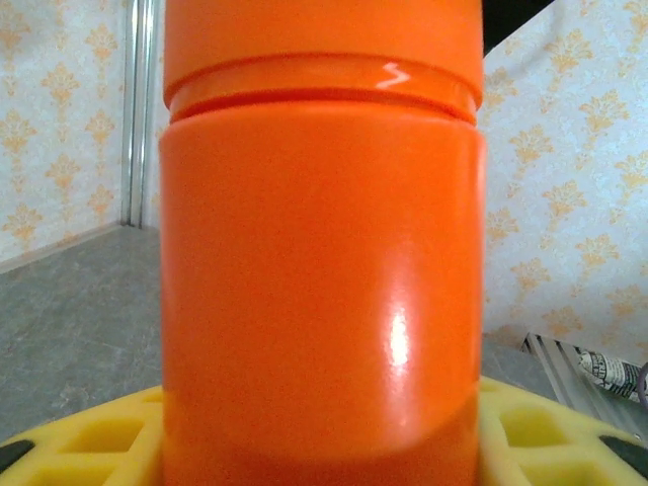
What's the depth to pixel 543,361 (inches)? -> Somewhere near 22.4 in.
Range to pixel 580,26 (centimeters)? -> Its depth is about 50.1 cm.
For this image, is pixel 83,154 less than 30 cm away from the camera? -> Nope.
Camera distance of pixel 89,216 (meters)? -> Close to 0.664 m.
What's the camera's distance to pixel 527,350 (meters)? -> Roughly 0.622 m from the viewpoint.
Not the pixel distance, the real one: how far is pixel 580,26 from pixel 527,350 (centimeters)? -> I'd say 46.0 cm.
